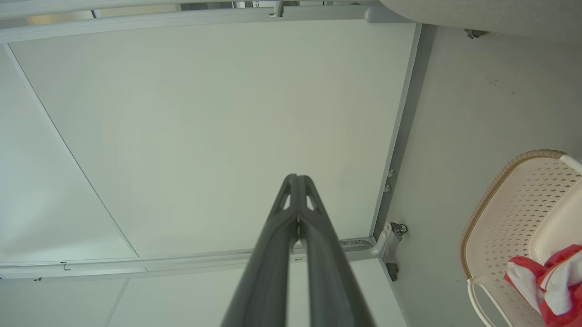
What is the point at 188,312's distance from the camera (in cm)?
92.4

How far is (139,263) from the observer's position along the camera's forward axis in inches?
43.58

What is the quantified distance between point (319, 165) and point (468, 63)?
55.8 centimetres

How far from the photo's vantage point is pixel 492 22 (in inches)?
9.13

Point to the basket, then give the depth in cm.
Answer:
(509,213), 40.4 cm

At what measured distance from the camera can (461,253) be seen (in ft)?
1.490

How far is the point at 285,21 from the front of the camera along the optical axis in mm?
623

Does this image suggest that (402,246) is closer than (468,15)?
No

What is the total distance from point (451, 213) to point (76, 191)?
1.409 m

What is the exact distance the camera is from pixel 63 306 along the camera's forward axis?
946 millimetres

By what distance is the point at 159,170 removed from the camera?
881mm

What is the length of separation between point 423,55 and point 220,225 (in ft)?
3.516

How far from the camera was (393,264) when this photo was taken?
43.34 inches

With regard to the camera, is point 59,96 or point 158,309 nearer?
point 59,96

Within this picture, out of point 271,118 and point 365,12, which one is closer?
point 365,12

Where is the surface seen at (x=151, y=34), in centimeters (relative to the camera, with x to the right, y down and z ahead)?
(-40.5, -42.0, 61.7)

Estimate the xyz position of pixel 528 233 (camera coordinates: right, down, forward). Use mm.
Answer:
(480, 107, 427)

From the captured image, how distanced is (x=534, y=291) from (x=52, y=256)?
72.50 inches
